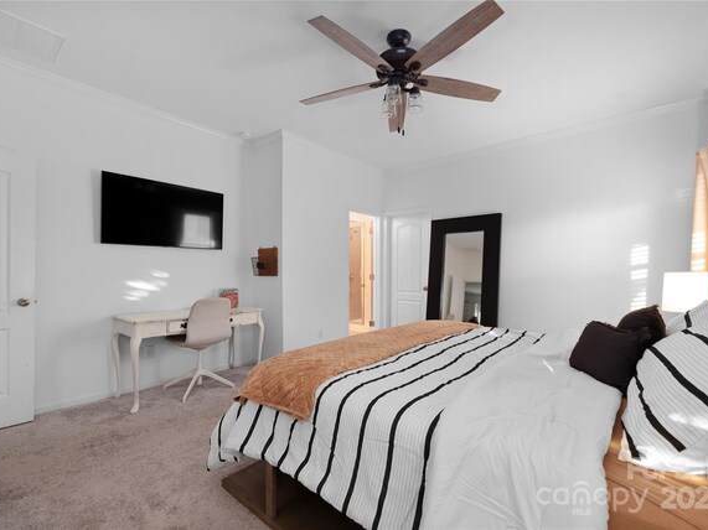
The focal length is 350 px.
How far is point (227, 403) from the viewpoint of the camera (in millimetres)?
2987

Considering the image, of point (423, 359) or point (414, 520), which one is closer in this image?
point (414, 520)

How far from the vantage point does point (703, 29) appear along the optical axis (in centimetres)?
214

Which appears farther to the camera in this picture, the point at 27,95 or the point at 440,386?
the point at 27,95

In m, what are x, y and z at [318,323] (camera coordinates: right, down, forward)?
(-0.43, 0.72, 4.30)

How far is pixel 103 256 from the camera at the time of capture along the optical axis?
3.11m

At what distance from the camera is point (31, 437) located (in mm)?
2388

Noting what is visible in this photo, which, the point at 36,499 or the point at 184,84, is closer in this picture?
the point at 36,499

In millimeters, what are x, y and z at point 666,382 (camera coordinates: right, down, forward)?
(970, 363, 1078)

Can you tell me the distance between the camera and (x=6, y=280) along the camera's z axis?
254 cm

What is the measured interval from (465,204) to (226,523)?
3975 millimetres

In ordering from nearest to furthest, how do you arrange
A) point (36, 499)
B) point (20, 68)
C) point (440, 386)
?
point (440, 386) → point (36, 499) → point (20, 68)

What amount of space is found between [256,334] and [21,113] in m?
2.80

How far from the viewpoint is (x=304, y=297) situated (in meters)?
4.13

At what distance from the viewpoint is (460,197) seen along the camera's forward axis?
4.49 meters

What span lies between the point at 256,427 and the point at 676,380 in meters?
1.58

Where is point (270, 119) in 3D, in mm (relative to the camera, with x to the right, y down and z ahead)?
(-827, -1456, 3527)

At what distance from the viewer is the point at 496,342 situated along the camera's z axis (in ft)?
7.61

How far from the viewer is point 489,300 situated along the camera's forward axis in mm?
4081

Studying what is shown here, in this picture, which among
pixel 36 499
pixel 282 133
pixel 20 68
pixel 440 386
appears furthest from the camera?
pixel 282 133

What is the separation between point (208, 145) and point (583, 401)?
396 cm

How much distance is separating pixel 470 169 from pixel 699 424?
3.91 m

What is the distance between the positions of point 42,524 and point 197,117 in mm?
3233
